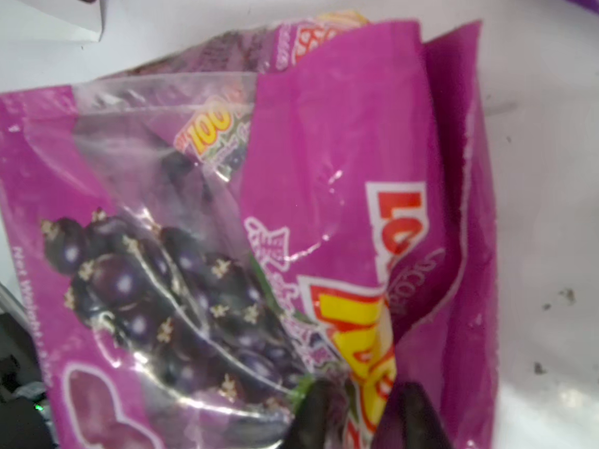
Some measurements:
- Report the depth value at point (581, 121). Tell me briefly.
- Maybe 81 mm.
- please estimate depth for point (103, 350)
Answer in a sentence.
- The depth is 126 mm.
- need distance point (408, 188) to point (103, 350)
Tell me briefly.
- Roughly 111 mm.
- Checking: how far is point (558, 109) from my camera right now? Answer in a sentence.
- The depth is 84 mm.
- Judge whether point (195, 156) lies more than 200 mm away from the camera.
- no
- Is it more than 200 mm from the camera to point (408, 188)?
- no
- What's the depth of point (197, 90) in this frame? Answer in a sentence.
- The camera is 89 mm from point (197, 90).
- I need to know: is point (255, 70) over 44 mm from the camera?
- yes
